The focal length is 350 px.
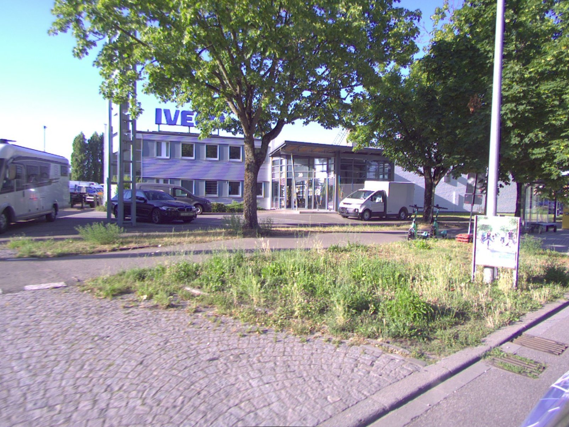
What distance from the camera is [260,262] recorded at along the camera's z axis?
7.00 meters

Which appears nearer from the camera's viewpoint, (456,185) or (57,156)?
(57,156)

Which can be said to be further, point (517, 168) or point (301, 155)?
point (301, 155)

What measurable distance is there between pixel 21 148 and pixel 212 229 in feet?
22.5

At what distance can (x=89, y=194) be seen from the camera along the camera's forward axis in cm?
2758

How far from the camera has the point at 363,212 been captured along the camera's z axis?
21.3 meters

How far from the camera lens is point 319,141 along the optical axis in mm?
24195

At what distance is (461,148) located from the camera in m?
10.5

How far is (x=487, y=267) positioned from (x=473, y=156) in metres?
4.44

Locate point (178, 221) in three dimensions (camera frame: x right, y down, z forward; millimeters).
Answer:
(-4672, 361, 15495)

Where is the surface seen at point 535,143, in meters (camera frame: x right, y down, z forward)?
(7.02, -1.89, 9.97)

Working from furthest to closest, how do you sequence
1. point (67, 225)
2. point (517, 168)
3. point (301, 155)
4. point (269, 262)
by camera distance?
1. point (301, 155)
2. point (67, 225)
3. point (517, 168)
4. point (269, 262)

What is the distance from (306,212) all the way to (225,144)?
923 cm

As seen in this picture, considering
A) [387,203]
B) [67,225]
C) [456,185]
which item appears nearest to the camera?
[67,225]

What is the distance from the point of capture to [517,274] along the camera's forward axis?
6.26 m

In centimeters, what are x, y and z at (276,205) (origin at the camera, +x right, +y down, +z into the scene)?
(-67, -62, 2975)

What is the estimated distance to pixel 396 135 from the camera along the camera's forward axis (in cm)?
1937

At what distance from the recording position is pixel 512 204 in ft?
122

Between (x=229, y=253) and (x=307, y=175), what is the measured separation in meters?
21.1

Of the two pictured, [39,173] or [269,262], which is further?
[39,173]

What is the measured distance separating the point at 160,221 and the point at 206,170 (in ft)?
44.9

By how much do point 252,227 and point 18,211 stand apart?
25.0ft

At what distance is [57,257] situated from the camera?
707cm
